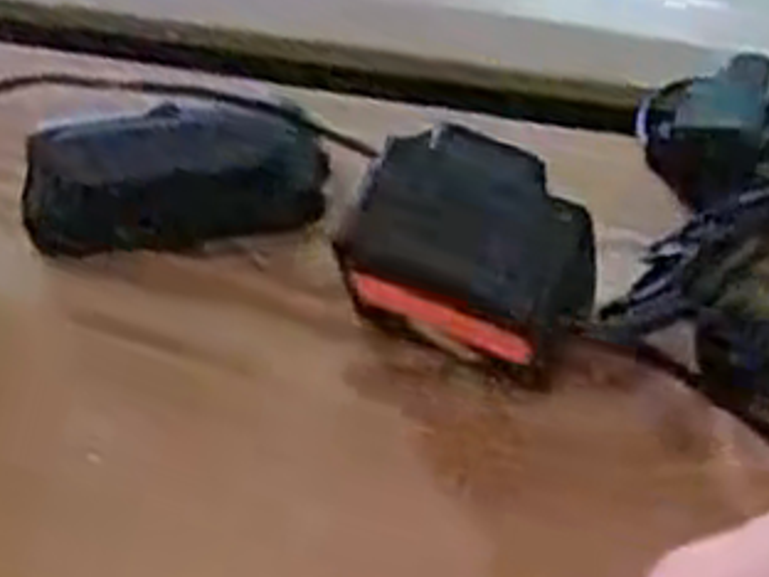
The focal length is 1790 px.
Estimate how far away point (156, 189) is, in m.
0.638
